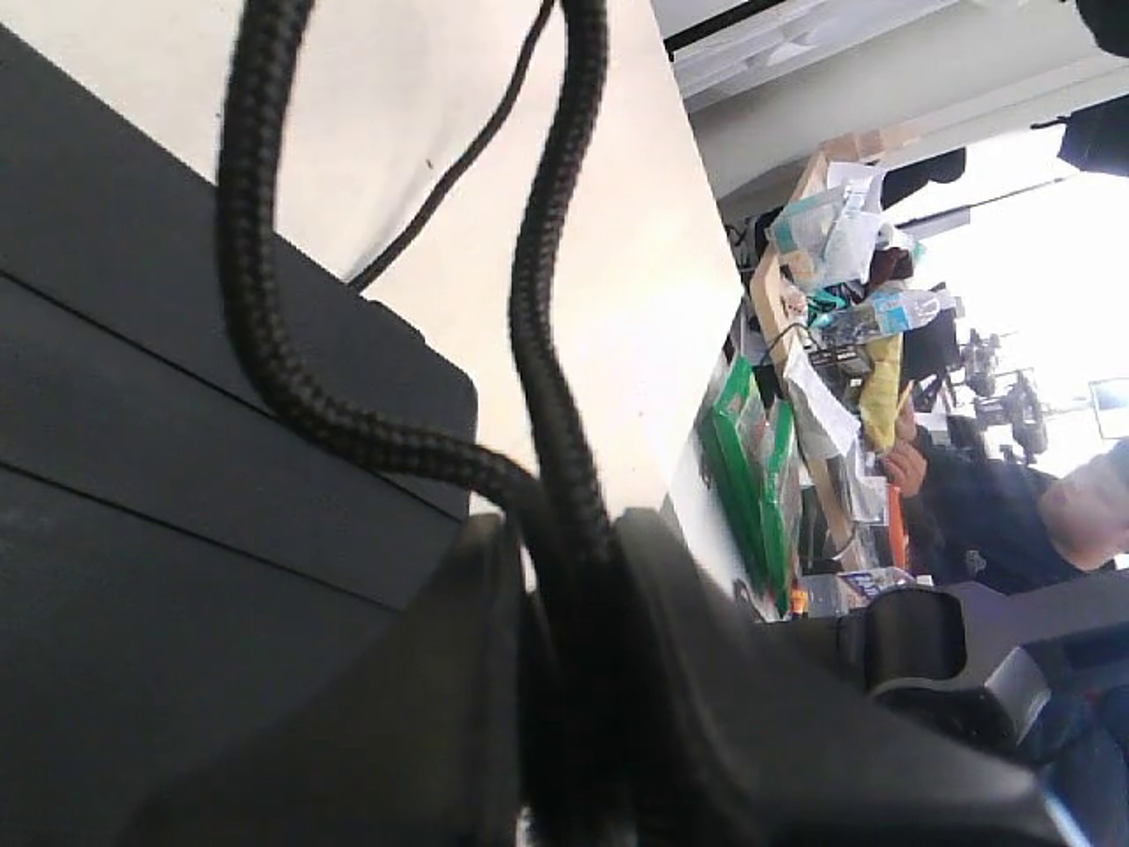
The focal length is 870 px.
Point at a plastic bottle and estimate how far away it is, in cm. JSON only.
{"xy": [888, 313], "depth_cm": 144.8}
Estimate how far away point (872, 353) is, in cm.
150.7
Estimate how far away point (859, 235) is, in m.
1.40
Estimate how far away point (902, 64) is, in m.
2.38
